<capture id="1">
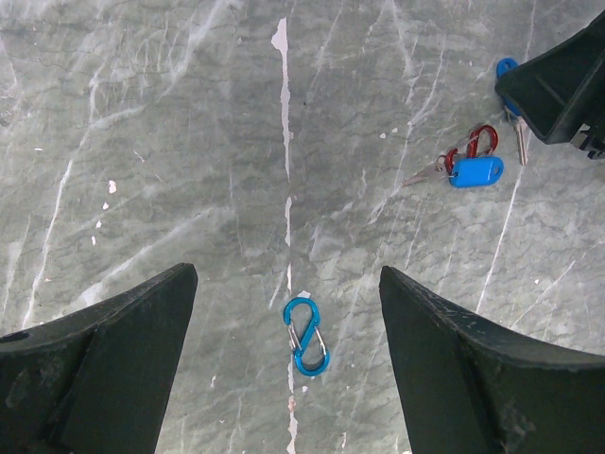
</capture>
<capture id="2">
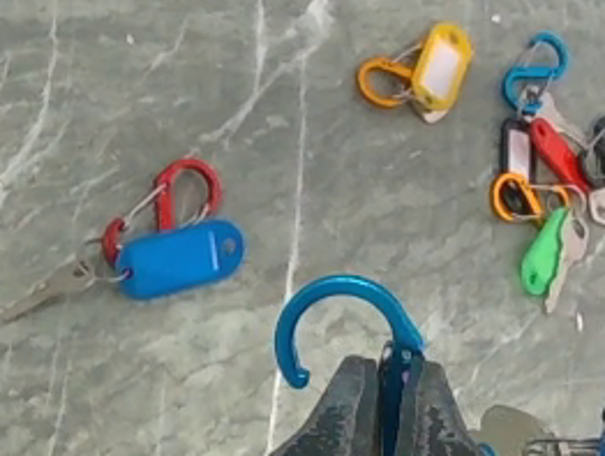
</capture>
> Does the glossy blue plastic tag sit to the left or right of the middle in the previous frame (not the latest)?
Right
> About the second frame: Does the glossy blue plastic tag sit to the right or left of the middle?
Left
